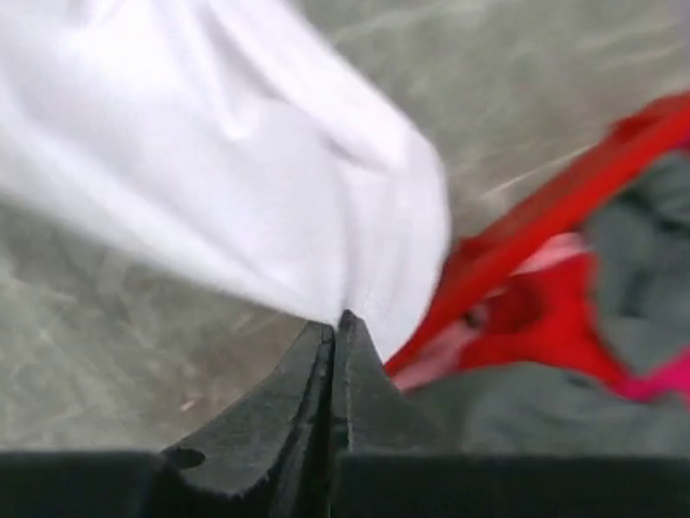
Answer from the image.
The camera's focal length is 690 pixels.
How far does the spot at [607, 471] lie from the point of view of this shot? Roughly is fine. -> 3 centimetres
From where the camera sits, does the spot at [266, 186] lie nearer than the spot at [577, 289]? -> yes
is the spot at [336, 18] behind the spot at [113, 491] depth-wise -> yes
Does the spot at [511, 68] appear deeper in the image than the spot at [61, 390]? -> yes
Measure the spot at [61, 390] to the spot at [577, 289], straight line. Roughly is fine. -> 27 centimetres
